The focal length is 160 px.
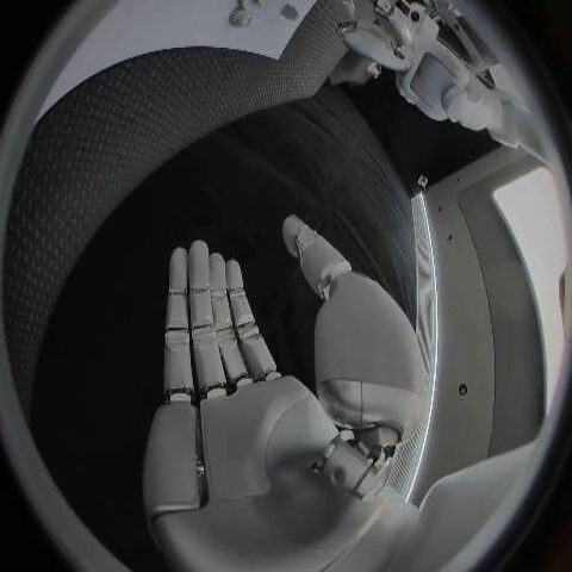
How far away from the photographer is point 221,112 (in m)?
0.215

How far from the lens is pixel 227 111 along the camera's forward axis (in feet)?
0.738

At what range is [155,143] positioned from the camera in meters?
0.144
